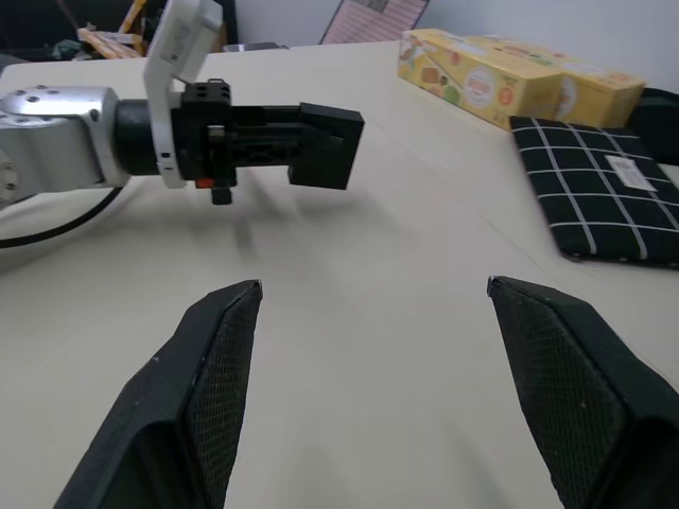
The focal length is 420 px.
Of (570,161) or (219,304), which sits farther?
(570,161)

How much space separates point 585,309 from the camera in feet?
0.25

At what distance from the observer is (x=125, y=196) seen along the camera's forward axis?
320 mm

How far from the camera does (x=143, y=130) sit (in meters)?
0.25

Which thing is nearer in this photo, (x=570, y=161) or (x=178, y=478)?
(x=178, y=478)

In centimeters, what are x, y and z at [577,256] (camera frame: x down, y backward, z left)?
(0.1, -29.6, -17.4)

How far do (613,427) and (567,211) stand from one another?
301 mm

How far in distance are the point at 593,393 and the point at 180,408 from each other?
6.1 cm

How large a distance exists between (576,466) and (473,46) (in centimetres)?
55.9

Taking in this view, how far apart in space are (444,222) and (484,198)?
5.8 centimetres

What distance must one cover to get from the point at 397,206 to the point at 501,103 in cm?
22.4

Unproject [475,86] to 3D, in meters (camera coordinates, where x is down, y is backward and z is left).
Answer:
(-0.198, -0.489, -0.167)

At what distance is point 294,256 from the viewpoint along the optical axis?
0.932 feet

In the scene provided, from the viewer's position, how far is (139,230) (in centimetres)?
29.1

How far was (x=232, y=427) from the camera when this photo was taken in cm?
7.8

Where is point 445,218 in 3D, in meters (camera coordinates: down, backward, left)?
(-0.029, -0.337, -0.090)

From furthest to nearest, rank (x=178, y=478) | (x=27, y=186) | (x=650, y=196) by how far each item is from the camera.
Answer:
(x=650, y=196) > (x=27, y=186) > (x=178, y=478)

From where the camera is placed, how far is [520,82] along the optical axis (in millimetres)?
437

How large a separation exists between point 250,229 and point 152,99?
10.6cm

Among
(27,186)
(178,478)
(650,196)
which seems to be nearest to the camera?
(178,478)

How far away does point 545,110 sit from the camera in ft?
1.52

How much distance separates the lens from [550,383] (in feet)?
0.24
